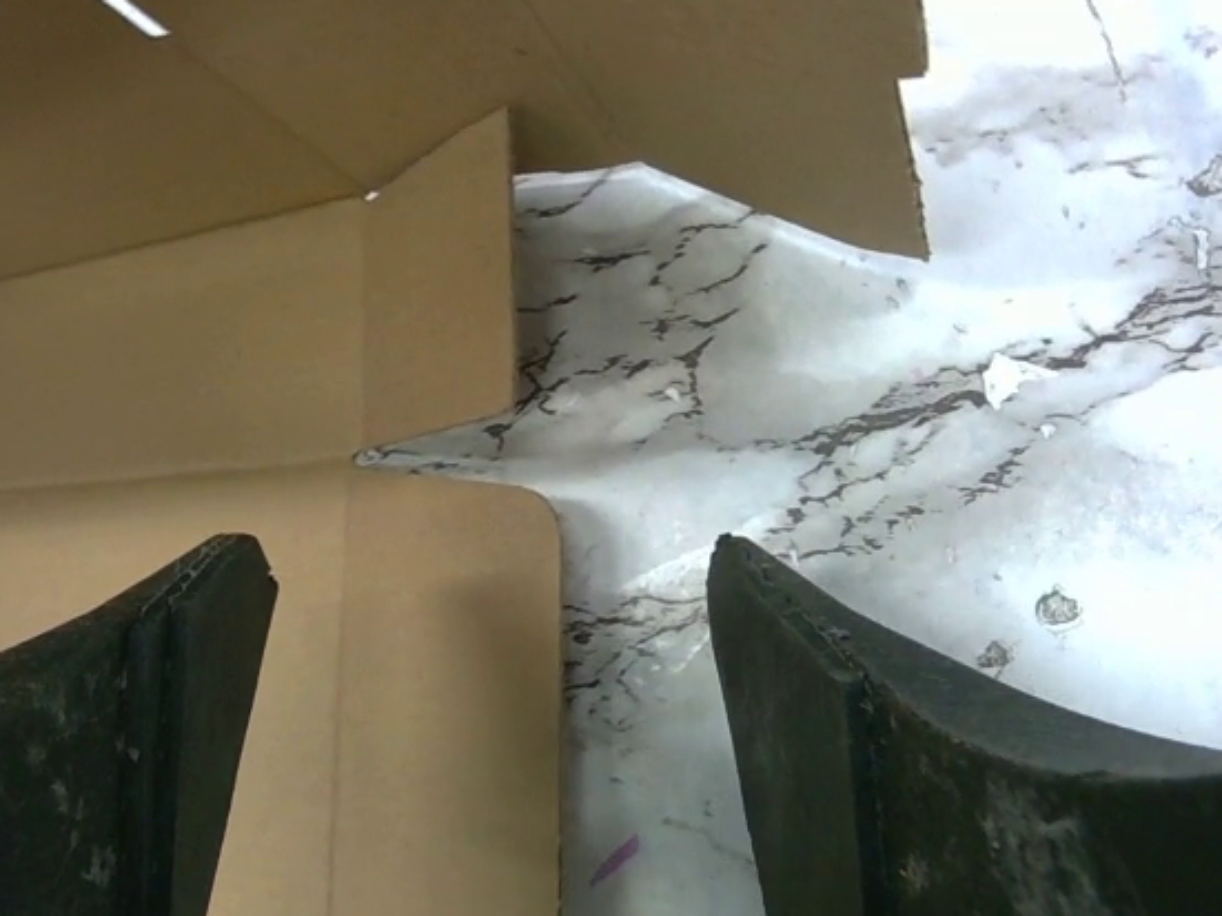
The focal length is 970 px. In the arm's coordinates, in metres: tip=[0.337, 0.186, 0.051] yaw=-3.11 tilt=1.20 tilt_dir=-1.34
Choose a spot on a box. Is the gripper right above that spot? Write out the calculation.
Box: pixel (32, 267)
Where the gripper would land: (579, 587)
Error right in the picture ≈ -0.155 m
Error up in the picture ≈ 0.096 m
Picture right, in the arm's axes = (cos(yaw), sin(yaw)) = (cos(-3.11), sin(-3.11)) = (-1.000, -0.032)
Picture up, in the arm's axes = (-sin(yaw), cos(yaw)) = (0.032, -1.000)
Move = error right × picture right + error up × picture up = -0.155 × (-1.000, -0.032) + 0.096 × (0.032, -1.000) = (0.158, -0.091) m
New position = tip + move = (0.337, 0.186) + (0.158, -0.091) = (0.495, 0.095) m
Length of the move = √(0.158² + (-0.091)²) = 0.182 m
Lined up (within 0.02 m)? 0.182 ≥ 0.02, so no
